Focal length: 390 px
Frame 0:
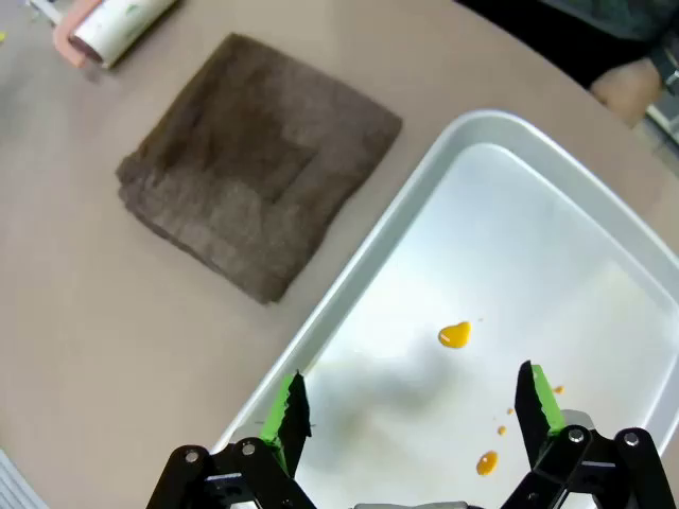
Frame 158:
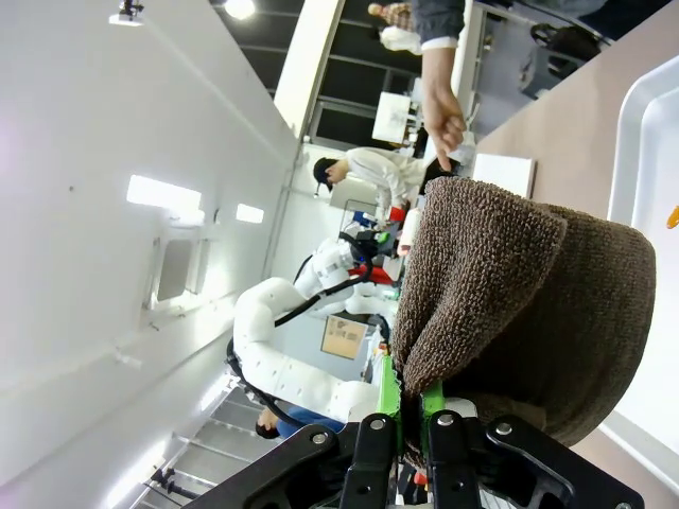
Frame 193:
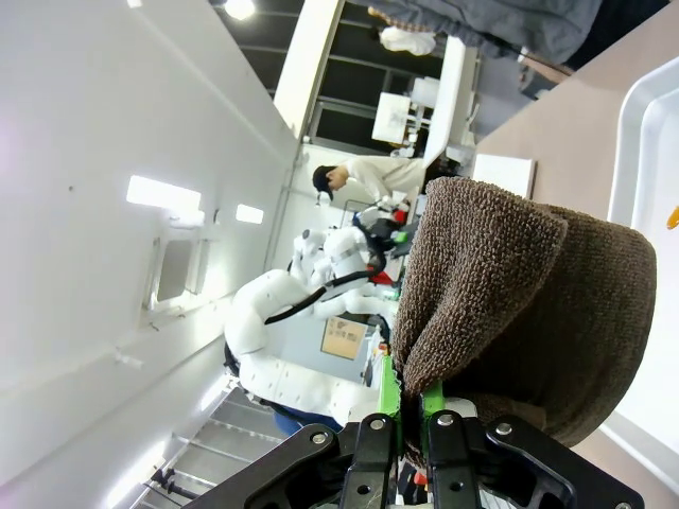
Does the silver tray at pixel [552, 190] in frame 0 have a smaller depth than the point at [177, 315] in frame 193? yes
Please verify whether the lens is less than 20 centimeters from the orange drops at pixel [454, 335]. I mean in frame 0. no
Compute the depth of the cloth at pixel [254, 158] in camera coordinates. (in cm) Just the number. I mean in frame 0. 25.4
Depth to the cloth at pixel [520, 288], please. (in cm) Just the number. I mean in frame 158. 11.2
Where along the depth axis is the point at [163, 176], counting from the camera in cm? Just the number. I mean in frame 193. 259.4
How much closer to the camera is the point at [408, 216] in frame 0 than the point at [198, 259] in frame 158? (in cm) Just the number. 325.0
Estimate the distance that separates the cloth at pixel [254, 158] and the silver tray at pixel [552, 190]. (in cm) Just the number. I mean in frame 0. 21.8
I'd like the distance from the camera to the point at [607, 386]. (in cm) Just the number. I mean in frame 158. 13.2
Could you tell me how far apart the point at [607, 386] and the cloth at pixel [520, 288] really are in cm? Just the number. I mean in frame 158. 7.7
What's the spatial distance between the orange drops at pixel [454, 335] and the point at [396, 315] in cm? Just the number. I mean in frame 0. 4.0
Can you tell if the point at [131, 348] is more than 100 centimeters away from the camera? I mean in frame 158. yes
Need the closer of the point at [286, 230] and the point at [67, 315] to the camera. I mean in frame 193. point at [67, 315]
